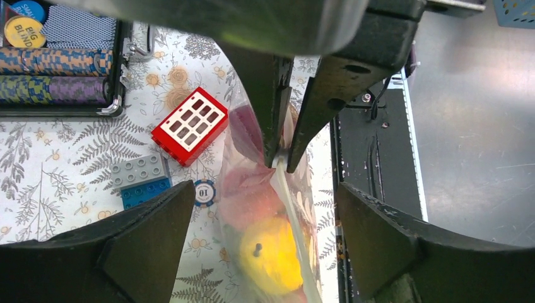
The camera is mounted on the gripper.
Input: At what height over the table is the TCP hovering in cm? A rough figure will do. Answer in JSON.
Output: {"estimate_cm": 25}
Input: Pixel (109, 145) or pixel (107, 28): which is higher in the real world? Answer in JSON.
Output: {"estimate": "pixel (107, 28)"}
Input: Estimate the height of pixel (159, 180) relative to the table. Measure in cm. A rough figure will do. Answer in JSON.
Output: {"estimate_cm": 2}
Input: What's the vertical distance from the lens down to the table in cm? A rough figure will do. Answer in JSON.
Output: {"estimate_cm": 39}
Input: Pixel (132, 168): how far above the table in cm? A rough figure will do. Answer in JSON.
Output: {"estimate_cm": 4}
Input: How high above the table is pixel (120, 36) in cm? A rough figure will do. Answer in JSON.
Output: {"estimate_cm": 4}
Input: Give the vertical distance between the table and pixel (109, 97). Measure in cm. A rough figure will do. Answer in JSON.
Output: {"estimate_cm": 4}
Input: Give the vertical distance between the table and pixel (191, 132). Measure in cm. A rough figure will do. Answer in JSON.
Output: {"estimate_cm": 3}
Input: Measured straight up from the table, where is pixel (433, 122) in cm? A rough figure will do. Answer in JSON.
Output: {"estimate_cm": 0}
